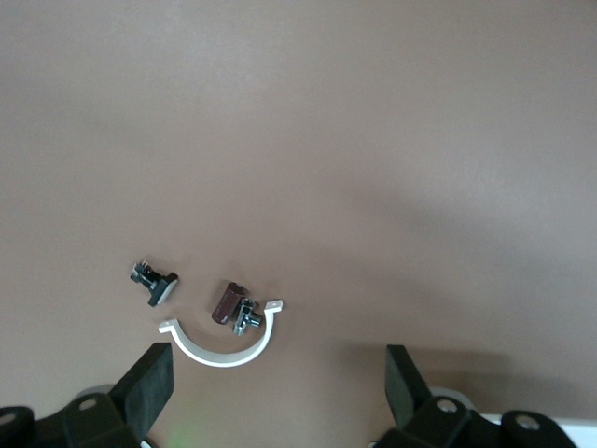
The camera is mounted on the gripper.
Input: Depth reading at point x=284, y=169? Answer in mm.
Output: 514 millimetres
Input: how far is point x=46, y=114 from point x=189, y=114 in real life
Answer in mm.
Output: 199 millimetres
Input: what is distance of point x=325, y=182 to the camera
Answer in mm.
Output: 519 millimetres
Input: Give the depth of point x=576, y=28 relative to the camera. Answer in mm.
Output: 460 millimetres
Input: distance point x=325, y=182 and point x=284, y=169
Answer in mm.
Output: 61 millimetres
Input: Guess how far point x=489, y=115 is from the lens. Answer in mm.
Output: 491 millimetres
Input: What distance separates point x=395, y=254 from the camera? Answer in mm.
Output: 549 millimetres
